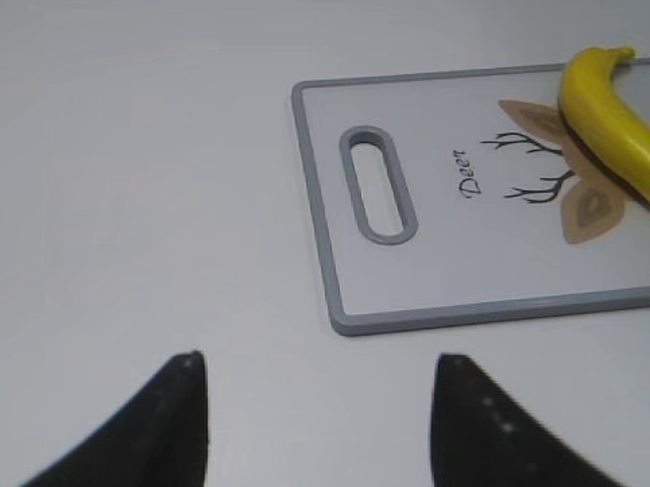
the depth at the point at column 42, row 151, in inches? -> 18.4 in.
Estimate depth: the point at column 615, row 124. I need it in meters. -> 0.450 m.
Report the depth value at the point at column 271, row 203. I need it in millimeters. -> 448 mm.
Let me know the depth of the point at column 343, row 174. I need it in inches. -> 18.0 in.
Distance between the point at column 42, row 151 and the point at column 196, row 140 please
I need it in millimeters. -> 108 mm.
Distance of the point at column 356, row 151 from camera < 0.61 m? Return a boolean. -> True
